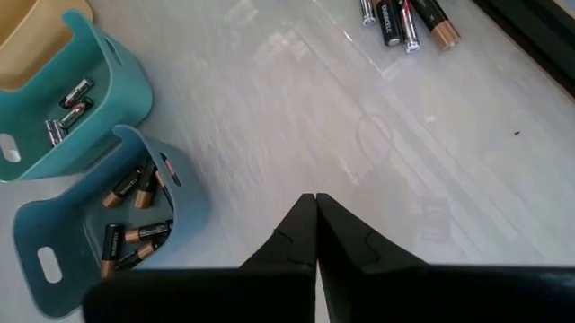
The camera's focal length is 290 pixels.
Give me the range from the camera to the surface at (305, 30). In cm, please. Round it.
25 cm, roughly.
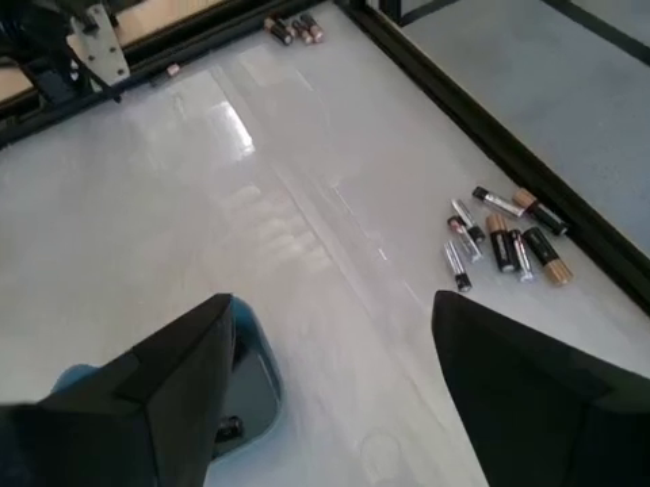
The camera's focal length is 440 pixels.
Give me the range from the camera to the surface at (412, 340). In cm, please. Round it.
34 cm, roughly.
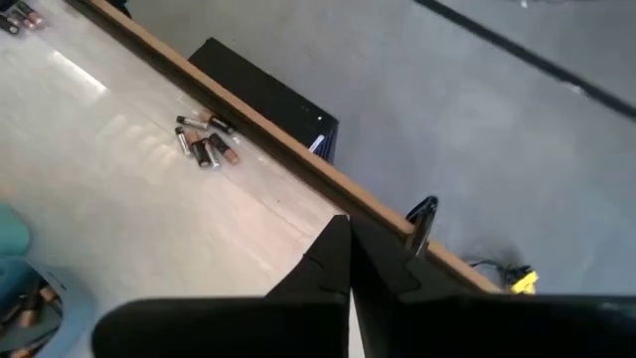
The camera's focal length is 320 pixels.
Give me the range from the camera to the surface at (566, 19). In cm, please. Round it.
153 cm, roughly.
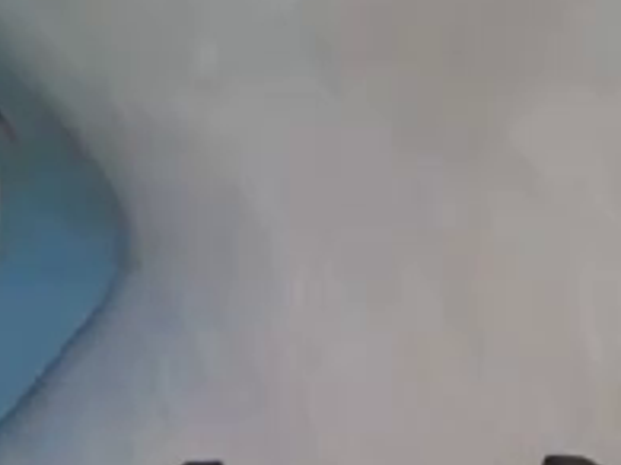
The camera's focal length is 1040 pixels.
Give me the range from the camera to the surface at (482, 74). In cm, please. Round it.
26 cm, roughly.
